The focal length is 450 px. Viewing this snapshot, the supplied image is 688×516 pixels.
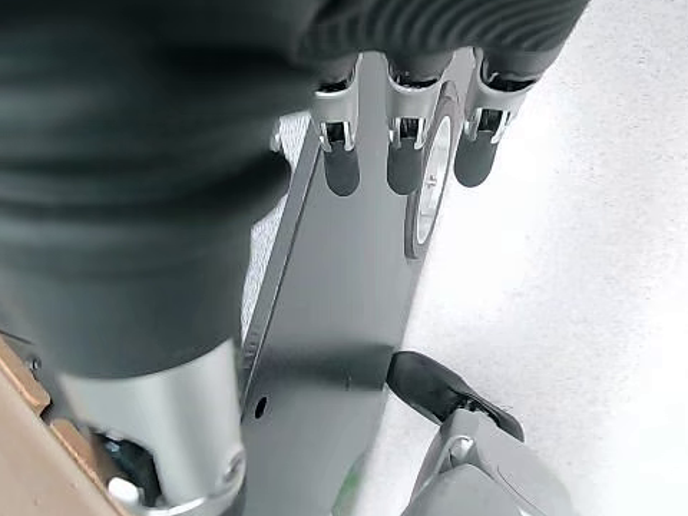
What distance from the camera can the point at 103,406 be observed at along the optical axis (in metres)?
0.07

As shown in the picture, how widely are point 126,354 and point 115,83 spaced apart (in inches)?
1.37

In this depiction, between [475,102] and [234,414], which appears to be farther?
[475,102]

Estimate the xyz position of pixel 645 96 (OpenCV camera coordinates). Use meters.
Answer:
(0.403, -0.213, 0.630)

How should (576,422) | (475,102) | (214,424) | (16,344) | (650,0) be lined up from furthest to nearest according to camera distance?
1. (650,0)
2. (576,422)
3. (16,344)
4. (475,102)
5. (214,424)

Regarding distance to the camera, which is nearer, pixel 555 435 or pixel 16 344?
pixel 16 344

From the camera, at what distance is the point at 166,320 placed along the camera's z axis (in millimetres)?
61

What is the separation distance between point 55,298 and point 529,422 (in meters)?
0.64

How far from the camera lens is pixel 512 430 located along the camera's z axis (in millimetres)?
555

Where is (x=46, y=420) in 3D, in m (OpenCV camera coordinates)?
(-0.123, 0.068, 0.184)

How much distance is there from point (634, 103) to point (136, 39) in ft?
2.42

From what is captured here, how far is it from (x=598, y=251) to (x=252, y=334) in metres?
0.56

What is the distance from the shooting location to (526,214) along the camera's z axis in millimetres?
634

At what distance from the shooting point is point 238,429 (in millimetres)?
86

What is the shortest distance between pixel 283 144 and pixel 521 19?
0.13 meters

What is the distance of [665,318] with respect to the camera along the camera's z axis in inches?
22.65

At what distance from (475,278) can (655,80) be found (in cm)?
35.1

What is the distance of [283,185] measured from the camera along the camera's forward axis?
2.65 inches

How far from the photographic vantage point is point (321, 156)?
21.5 cm

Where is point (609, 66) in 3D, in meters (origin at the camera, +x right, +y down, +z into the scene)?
(0.362, -0.258, 0.646)

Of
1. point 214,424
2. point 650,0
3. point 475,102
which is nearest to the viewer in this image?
point 214,424

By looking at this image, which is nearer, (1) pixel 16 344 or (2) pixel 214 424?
(2) pixel 214 424

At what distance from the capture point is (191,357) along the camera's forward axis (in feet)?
0.22
